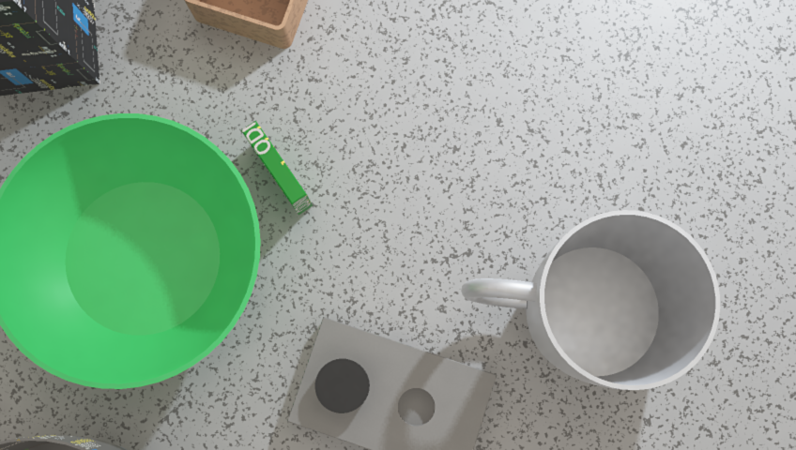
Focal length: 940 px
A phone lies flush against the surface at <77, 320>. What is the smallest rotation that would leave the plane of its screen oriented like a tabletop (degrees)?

47

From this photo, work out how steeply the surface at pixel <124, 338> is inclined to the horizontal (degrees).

45

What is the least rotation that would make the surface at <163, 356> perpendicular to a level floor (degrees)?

36

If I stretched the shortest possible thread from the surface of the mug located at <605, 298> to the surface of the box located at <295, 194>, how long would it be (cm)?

10.4

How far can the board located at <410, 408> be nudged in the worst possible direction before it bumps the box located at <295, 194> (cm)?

6.5

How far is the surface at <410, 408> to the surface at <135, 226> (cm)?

19.9

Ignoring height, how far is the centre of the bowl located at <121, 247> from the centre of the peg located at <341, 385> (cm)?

14.4

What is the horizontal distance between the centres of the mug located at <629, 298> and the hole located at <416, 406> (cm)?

12.1

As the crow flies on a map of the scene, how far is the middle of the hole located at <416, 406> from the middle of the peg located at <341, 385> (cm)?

4.4

